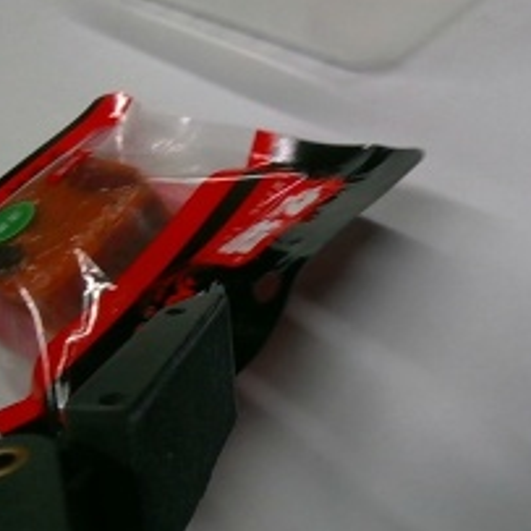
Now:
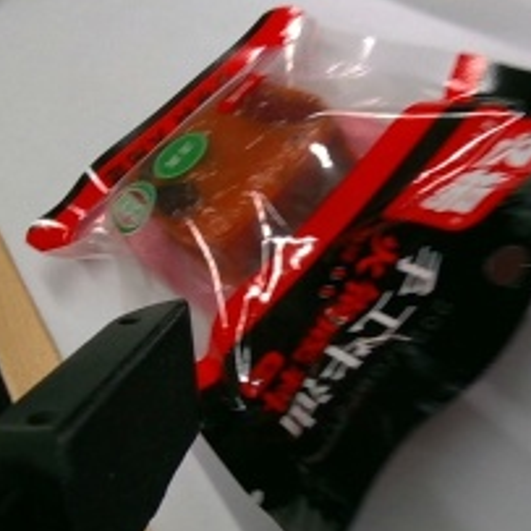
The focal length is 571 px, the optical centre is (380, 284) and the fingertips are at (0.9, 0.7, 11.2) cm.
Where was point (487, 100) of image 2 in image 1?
[281, 166]
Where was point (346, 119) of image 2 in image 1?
[161, 184]
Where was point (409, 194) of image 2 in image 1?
[212, 244]
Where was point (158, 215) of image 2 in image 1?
out of view
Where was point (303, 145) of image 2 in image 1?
[122, 208]
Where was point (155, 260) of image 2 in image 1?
out of view
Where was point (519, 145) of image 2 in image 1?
[296, 199]
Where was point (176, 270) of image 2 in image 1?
[2, 323]
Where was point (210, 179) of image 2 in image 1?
[36, 241]
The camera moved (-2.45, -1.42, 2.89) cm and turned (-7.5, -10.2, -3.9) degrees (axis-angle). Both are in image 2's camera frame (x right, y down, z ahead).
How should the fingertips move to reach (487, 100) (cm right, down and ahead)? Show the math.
Match in image 1: (281, 166)
Lens distortion: small
Corrected for the turn = (281, 166) rotated by (7.5, 10.2, 3.9) degrees = (393, 84)
Disparity in x = 393 - 487 = -94 px
Pixels from centre = 393 - 380 = 13 px
Depth = (focal length × move right - pixels from centre × move ahead) / disparity = (571 × (-2.45) - 13 × 2.89) / (-94) = (-1398.95 - 37.57) / (-94) = -1436.52 / (-94) = 15.3 cm
Right of the camera = (x - centre x) × depth / focal length = (487 - 380) × 15.3 / 571 = 2.9 cm
Down from the camera = (y - centre y) × depth / focal length = (100 - 284) × 15.3 / 571 = -4.9 cm
From the fingertips = (right, down, depth) - fingertips = (2.9, -4.9, 15.3) - (0.9, 0.7, 11.2) = (2.0, -5.6, 4.1) cm
Between the fingers? no
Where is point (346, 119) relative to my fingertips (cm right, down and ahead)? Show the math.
Match in image 1: (161, 184)
Lens distortion: small
Corrected for the turn = (161, 184) rotated by (7.5, 10.2, 3.9) degrees = (276, 100)
Disparity in x = 276 - 346 = -70 px
Pixels from centre = 276 - 380 = -104 px
Depth = (focal length × move right - pixels from centre × move ahead) / disparity = (571 × (-2.45) - (-104) × 2.89) / (-70) = (-1398.95 - (-300.56)) / (-70) = -1098.39 / (-70) = 15.7 cm
Right of the camera = (x - centre x) × depth / focal length = (346 - 380) × 15.7 / 571 = -0.9 cm
Down from the camera = (y - centre y) × depth / focal length = (119 - 284) × 15.7 / 571 = -4.5 cm
From the fingertips = (right, down, depth) - fingertips = (-0.9, -4.5, 15.7) - (0.9, 0.7, 11.2) = (-1.8, -5.2, 4.5) cm
Between the fingers? no
